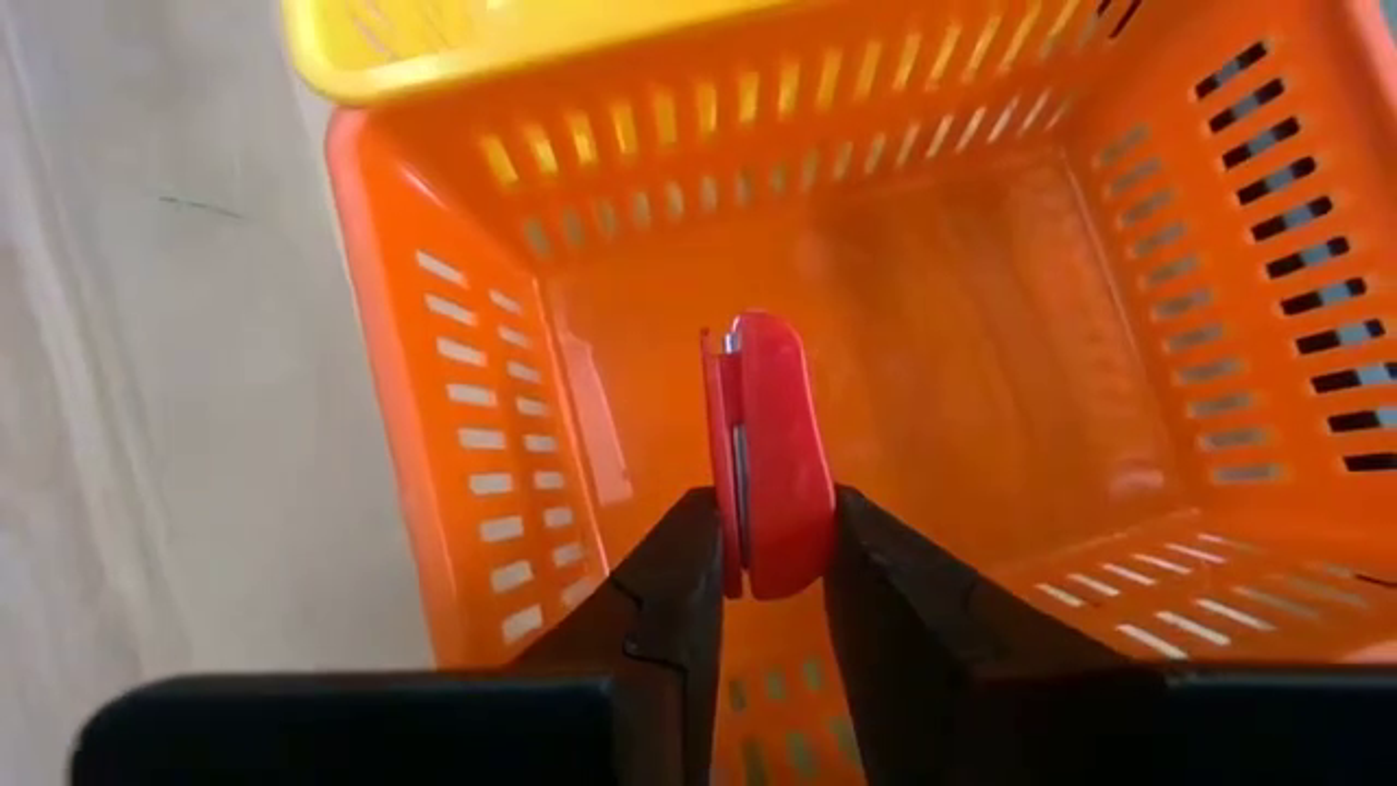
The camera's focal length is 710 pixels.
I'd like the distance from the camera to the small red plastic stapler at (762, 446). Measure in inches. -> 3.7
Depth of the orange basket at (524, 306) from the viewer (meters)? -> 0.141
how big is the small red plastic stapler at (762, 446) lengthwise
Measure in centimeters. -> 3.8
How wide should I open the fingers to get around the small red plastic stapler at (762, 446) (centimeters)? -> 1.5
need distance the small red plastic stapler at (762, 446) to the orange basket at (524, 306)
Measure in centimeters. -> 6.9
